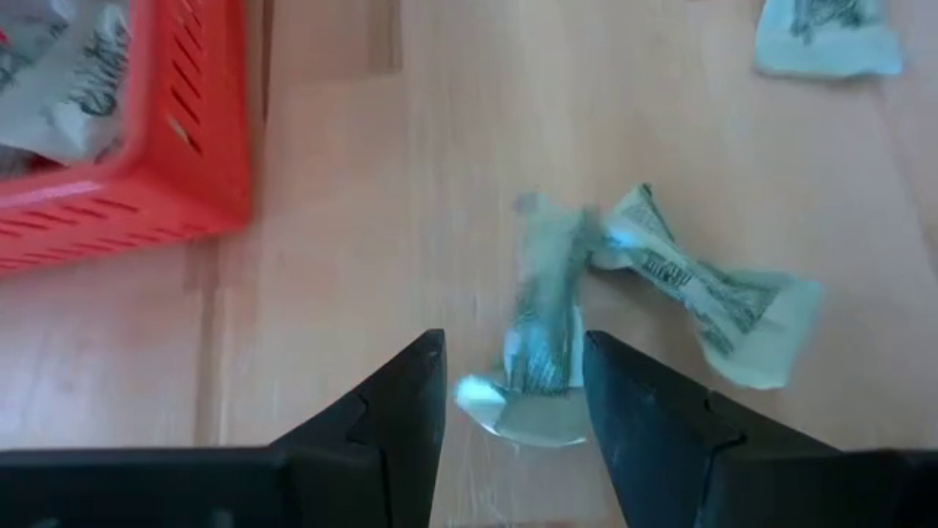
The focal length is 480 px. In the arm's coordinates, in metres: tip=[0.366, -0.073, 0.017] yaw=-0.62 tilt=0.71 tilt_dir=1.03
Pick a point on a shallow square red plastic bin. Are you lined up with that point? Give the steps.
Shallow square red plastic bin: at (164, 195)
Where the gripper would land if lowered straight down: (516, 351)
Error right in the picture ≈ -0.069 m
Error up in the picture ≈ 0.027 m
Picture right, in the arm's axes = (cos(yaw), sin(yaw)) = (cos(-0.62), sin(-0.62)) = (0.814, -0.581)
Picture up, in the arm's axes = (-sin(yaw), cos(yaw)) = (0.581, 0.814)
Move = error right × picture right + error up × picture up = -0.069 × (0.814, -0.581) + 0.027 × (0.581, 0.814) = (-0.040, 0.062) m
Goal = tip + move = (0.366, -0.073) + (-0.040, 0.062) = (0.326, -0.011) m
Distance to move = √((-0.040)² + 0.062²) = 0.074 m
Lined up (within 0.02 m)? 0.074 ≥ 0.02, so no
